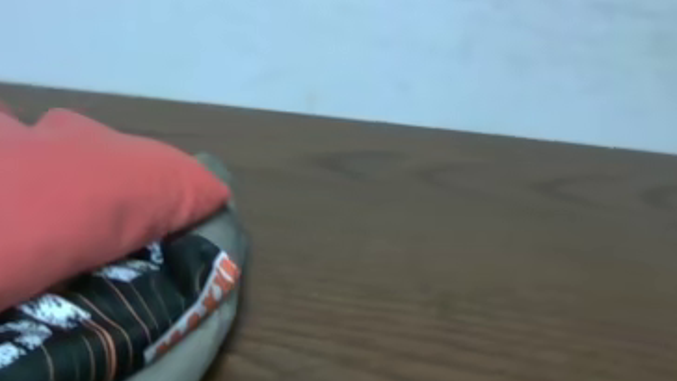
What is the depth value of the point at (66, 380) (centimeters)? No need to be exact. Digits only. 24
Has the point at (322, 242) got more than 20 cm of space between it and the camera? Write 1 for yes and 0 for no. 1
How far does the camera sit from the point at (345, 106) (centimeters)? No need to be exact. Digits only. 61
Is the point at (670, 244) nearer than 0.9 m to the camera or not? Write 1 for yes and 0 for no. 1
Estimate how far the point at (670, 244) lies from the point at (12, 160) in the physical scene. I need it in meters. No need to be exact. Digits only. 0.45
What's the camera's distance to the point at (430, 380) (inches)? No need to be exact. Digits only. 13
